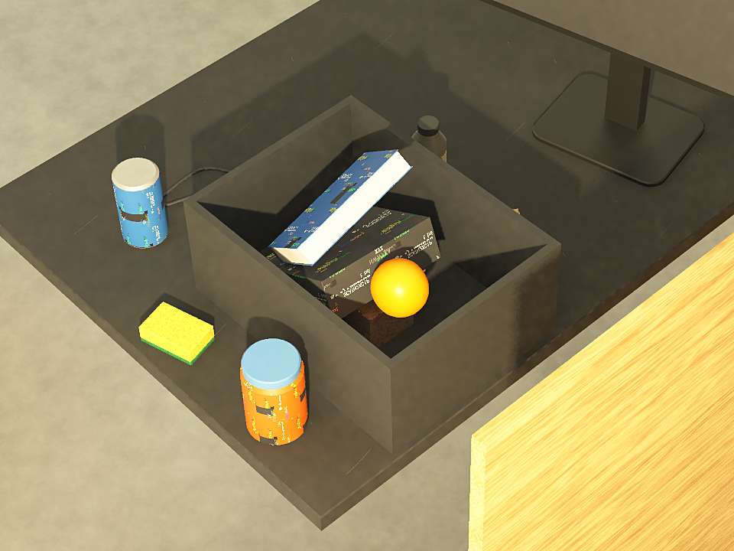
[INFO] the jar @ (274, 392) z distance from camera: 2.16 metres
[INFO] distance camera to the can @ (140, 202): 2.41 metres
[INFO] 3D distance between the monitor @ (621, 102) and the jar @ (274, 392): 0.77 metres
